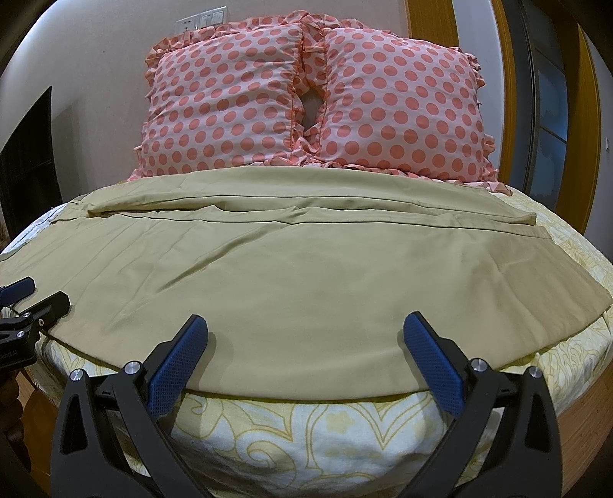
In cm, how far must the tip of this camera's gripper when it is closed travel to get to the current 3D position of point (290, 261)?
5.4

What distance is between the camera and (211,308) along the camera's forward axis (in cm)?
13.1

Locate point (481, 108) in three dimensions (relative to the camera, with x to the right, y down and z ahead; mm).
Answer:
(537, -438, 473)

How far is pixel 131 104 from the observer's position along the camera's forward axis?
509mm

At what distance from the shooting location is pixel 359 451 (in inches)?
2.46

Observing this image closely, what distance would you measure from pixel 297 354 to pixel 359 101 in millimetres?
462

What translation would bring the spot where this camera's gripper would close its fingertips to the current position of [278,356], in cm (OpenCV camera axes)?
(-1.4, 1.3, -2.5)

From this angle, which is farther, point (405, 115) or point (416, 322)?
point (405, 115)

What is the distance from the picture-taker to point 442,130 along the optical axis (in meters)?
0.367

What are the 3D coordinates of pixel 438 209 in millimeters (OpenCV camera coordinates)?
(166, -52, 260)

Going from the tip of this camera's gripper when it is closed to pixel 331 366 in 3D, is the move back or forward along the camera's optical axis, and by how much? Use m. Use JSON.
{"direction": "back", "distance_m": 0.033}

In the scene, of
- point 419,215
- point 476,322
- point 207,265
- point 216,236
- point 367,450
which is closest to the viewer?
point 367,450

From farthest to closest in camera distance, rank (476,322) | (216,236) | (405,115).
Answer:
1. (405,115)
2. (216,236)
3. (476,322)

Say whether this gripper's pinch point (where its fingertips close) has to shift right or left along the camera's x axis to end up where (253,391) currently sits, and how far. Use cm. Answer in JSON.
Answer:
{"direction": "left", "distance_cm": 2.3}

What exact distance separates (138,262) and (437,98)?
55.7 cm

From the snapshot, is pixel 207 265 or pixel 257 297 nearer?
pixel 257 297

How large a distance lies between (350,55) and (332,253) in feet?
1.540

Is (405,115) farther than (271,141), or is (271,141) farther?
(271,141)

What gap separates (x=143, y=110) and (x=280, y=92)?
48.4 cm

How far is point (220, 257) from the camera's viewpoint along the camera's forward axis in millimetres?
178

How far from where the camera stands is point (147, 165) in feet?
1.586

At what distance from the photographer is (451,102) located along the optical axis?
35.3cm

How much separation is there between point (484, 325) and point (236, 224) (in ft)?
0.731

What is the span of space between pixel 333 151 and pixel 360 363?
431mm

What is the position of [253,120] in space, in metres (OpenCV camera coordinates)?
(-0.110, -0.275, 0.439)

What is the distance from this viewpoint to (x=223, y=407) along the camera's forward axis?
0.079 meters

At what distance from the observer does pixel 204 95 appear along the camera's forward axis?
42.2cm
